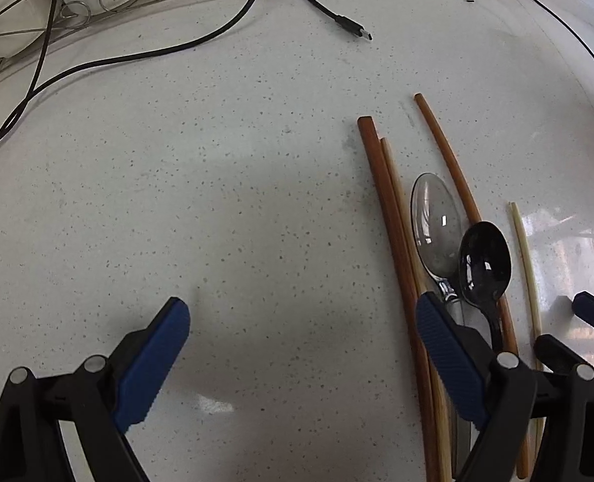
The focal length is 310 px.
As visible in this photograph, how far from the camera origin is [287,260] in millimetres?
136

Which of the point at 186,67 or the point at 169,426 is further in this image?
the point at 186,67

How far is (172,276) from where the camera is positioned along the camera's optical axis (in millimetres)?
132

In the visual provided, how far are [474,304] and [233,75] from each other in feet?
0.585

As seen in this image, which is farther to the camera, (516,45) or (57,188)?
(516,45)

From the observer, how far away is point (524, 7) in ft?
0.698

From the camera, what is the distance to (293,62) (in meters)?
0.162

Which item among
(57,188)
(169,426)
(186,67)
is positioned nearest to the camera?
(169,426)

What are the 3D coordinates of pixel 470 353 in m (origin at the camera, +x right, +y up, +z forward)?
(0.051, -0.034, 0.076)

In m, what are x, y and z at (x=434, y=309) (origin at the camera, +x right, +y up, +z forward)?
(0.049, -0.025, 0.100)

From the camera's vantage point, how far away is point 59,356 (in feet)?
0.387

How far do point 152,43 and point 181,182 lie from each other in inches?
4.61

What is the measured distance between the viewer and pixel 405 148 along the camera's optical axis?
152 millimetres

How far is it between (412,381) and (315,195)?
0.101 m

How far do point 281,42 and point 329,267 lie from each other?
143mm

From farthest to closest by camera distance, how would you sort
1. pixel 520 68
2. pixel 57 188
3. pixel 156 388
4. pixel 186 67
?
pixel 520 68 > pixel 186 67 > pixel 57 188 > pixel 156 388

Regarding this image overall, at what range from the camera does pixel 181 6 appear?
0.565 feet

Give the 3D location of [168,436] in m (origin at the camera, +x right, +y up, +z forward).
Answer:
(-0.060, -0.094, 0.115)

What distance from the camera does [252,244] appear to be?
0.450 feet

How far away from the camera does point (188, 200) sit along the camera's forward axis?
140 mm

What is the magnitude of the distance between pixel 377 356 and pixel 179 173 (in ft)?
0.422

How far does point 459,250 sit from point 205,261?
0.386 feet
